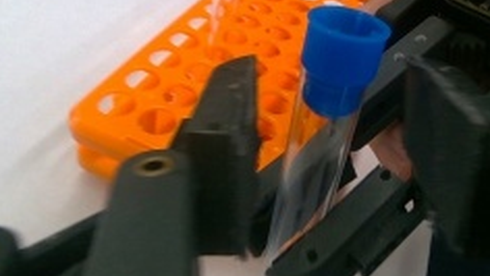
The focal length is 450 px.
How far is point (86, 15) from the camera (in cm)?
35.2
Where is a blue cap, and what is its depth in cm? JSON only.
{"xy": [345, 38], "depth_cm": 8.3}
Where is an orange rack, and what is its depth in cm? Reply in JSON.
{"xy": [125, 117], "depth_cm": 21.5}
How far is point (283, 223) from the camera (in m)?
0.115
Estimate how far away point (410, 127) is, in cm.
9.9
